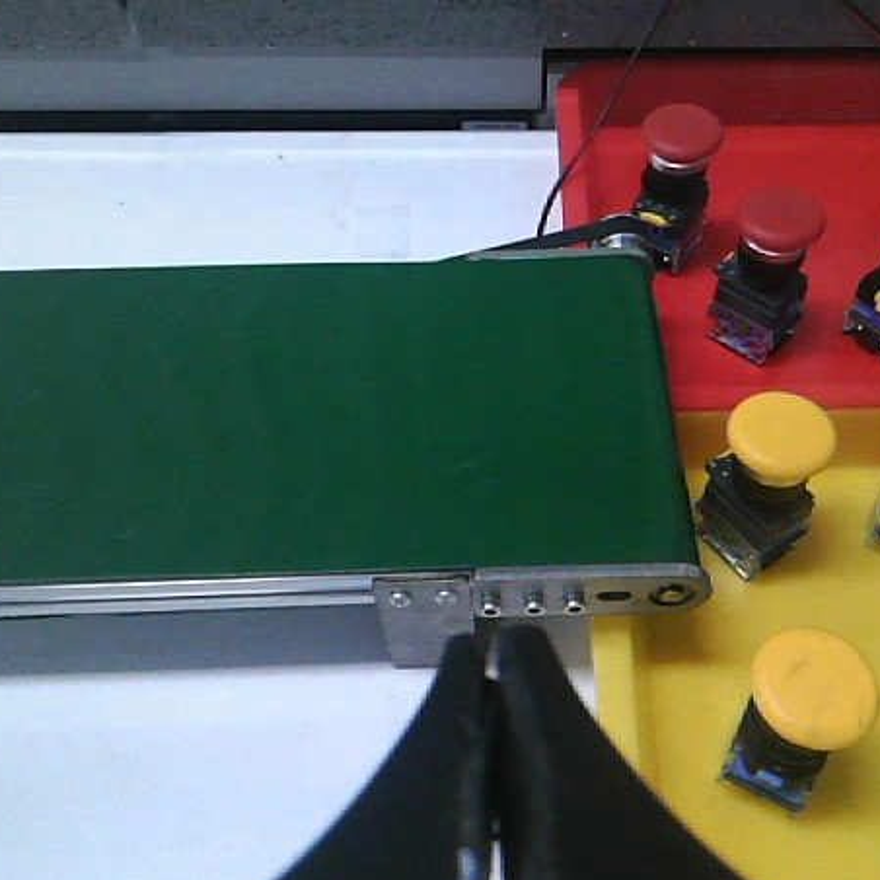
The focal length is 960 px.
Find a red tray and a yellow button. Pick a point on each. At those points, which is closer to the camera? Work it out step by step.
Red tray: at (847, 127), depth ≈ 56.5 cm
Yellow button: at (814, 686), depth ≈ 28.6 cm
Comparison: 28.6 < 56.5
Closer: yellow button
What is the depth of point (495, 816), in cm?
9.1
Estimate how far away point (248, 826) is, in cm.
34.0
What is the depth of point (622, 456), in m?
0.345
